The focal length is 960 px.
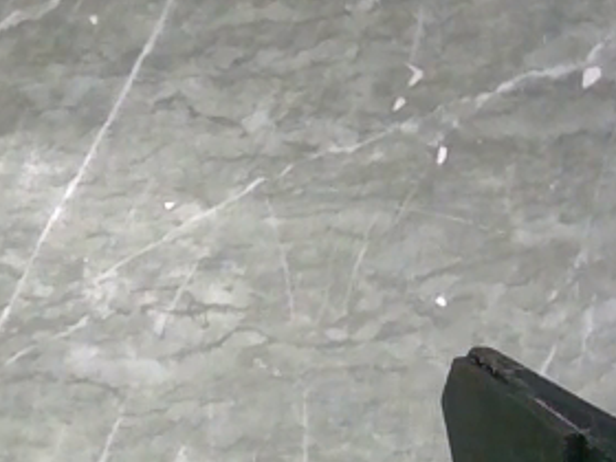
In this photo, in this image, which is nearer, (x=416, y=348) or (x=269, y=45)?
(x=416, y=348)

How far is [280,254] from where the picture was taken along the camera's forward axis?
44.3 cm

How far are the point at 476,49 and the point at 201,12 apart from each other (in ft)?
0.442

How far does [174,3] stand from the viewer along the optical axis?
479mm

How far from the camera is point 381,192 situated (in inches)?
17.51

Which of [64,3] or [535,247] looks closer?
[535,247]

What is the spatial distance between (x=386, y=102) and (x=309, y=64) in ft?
0.137

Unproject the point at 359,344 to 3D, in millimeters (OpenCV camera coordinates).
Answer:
(22, 51, 430)

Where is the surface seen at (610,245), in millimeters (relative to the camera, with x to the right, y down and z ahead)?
(130, 6, 429)

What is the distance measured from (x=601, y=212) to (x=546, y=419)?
1.118 feet

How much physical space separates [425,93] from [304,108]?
2.23 inches

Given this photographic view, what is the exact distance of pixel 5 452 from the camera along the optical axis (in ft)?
1.423

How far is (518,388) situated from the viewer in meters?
0.121

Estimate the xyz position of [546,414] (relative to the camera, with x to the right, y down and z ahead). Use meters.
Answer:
(0.026, 0.021, 0.110)

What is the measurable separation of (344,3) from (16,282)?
0.209m

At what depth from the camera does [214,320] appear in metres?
0.439

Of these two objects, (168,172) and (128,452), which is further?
(168,172)

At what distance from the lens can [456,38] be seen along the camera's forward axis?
45.8 centimetres

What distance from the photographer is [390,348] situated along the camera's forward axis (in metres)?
0.428

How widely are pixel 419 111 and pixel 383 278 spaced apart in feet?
0.264

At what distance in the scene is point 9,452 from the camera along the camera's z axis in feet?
1.423
